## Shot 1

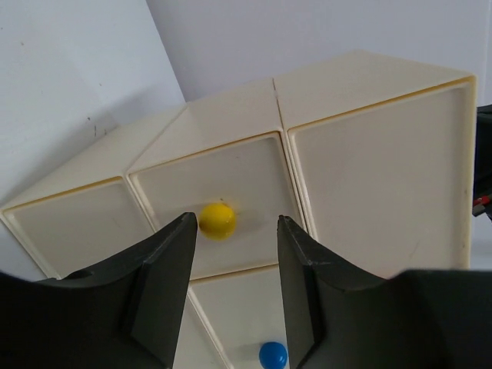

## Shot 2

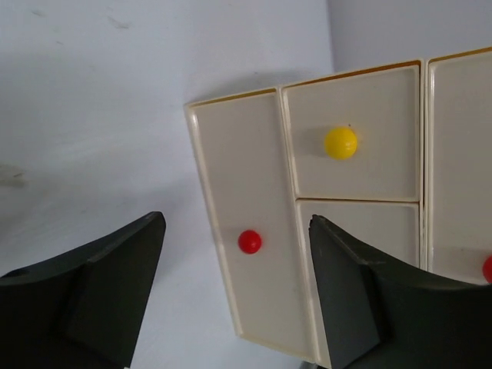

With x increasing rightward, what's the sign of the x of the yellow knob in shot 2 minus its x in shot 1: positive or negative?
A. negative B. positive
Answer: B
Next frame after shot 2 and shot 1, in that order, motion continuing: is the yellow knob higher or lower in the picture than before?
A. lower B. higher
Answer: A
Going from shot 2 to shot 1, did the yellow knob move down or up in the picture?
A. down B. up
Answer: A
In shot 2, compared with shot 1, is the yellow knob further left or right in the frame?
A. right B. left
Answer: A
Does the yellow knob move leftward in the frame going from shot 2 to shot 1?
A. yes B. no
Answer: A
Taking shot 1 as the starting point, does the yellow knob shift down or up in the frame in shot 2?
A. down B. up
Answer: B
